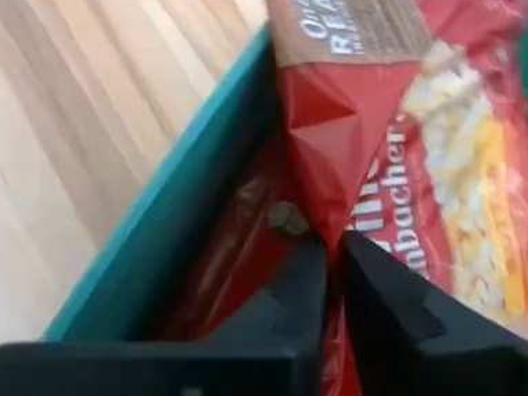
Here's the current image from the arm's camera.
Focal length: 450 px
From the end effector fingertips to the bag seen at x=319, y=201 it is 1.6 cm.
